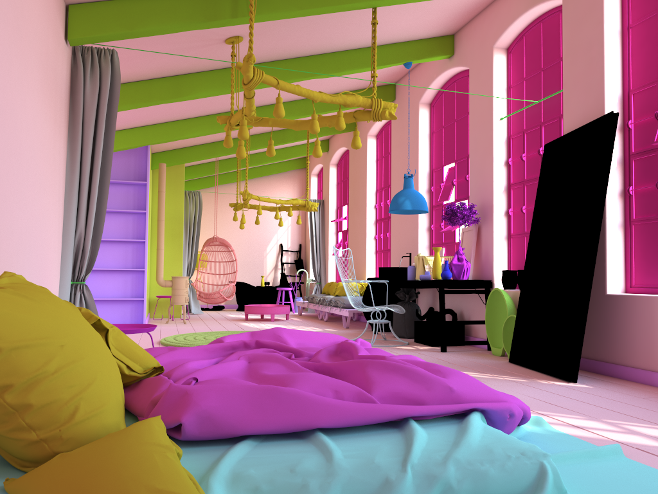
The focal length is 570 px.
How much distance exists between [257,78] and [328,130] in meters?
6.88

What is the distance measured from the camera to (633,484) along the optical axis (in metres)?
2.27

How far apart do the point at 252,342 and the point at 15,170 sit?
1.59 m

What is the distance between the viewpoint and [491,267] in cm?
669

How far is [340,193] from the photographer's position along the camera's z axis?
13316mm

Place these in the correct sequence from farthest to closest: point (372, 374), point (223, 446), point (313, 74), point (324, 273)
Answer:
point (324, 273) > point (313, 74) > point (372, 374) > point (223, 446)

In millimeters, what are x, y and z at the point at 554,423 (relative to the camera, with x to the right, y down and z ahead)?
(1281, 966, 3242)

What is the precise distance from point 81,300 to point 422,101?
236 inches

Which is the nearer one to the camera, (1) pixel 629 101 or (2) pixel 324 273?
(1) pixel 629 101

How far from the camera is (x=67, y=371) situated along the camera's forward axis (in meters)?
1.77

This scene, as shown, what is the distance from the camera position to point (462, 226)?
51.7 ft

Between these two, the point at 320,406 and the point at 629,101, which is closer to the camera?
the point at 320,406

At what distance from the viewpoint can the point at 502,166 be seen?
675 centimetres

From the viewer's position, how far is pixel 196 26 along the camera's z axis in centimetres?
481

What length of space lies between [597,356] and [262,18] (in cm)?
418

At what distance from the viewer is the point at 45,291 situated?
2.14 m

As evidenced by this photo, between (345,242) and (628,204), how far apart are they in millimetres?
8163

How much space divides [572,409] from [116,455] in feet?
9.82

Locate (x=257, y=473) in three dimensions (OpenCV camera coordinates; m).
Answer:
(-0.22, 0.69, 1.78)

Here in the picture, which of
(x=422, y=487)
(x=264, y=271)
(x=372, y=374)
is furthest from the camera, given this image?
(x=264, y=271)

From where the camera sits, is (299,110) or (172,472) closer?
(172,472)

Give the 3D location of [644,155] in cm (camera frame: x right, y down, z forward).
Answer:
(269, -83, 485)

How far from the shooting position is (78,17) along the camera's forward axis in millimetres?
4485
